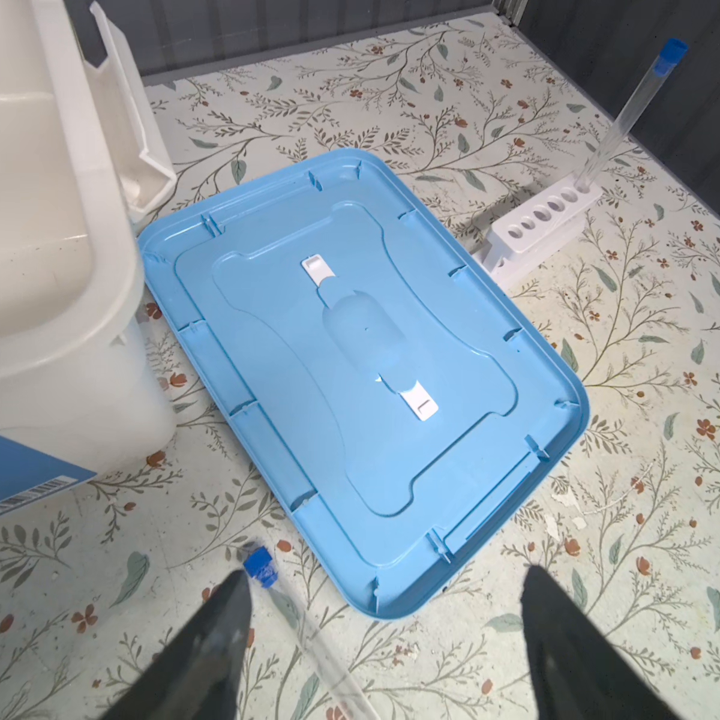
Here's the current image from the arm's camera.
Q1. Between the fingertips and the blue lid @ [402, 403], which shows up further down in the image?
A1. The fingertips are further down in the image.

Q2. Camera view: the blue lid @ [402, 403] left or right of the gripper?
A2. Looks like right.

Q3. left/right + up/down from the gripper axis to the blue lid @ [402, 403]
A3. Move the gripper 1.7 cm to the right and 8.1 cm down.

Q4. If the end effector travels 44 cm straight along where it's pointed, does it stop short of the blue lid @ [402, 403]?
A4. no

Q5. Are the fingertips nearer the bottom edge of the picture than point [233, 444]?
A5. Yes.

